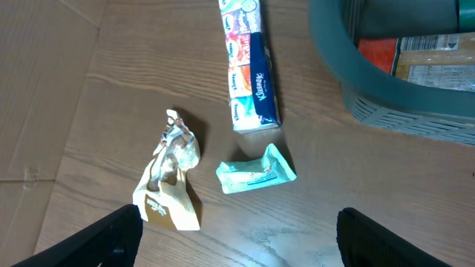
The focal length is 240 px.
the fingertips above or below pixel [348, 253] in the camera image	above
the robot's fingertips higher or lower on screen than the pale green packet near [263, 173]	lower
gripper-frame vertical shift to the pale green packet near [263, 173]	down by 0.146 m
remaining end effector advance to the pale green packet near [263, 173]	0.236 m
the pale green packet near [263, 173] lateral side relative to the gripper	right
